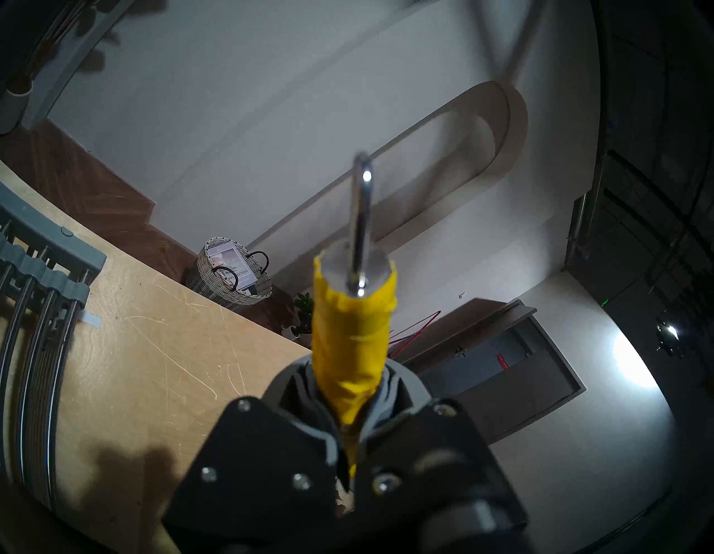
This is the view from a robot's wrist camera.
What depth does the camera see the spot at pixel (172, 362) at (meters)? Number only.
0.27

Which of the spot at pixel (499, 254) or the spot at pixel (549, 301) is the shorter distance from the camera?
spot at pixel (499, 254)

What's the distance to the spot at pixel (556, 379) from the camera position (meters)? Number only.
3.24

Any idea how far the spot at pixel (304, 171) is from the spot at pixel (499, 254) (meters)? Number only.
2.49

How far back from the lens is the spot at pixel (213, 394) (meters)? Number only.
0.30

Would you say the spot at pixel (123, 395) or the spot at pixel (304, 171) is farther from the camera?
spot at pixel (304, 171)

